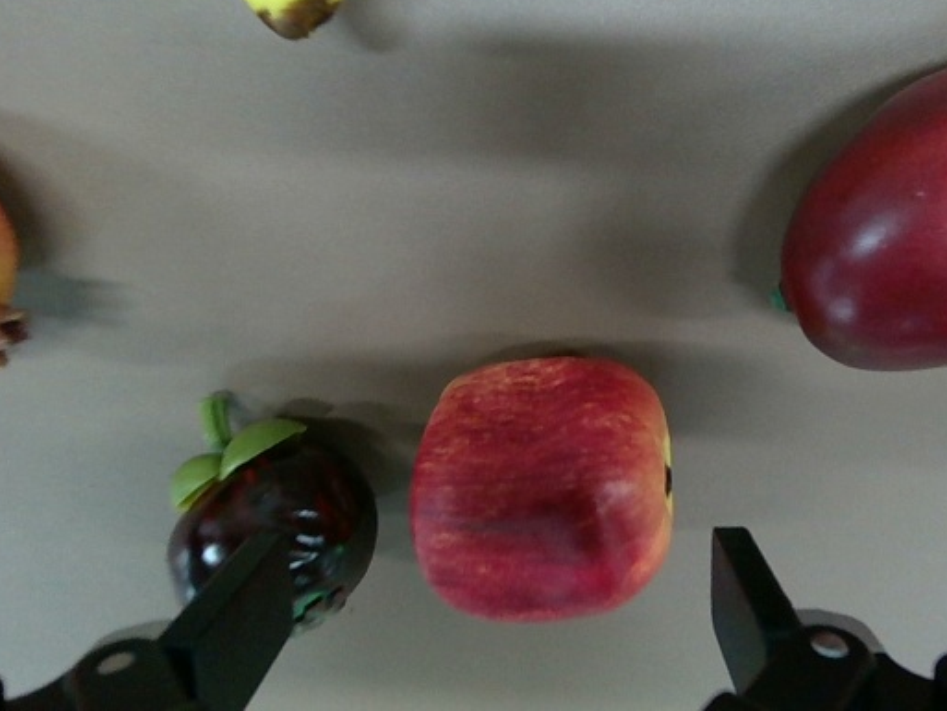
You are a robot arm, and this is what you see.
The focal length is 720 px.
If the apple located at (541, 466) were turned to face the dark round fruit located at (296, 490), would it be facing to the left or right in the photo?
left
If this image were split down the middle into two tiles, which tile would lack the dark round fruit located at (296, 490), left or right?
right
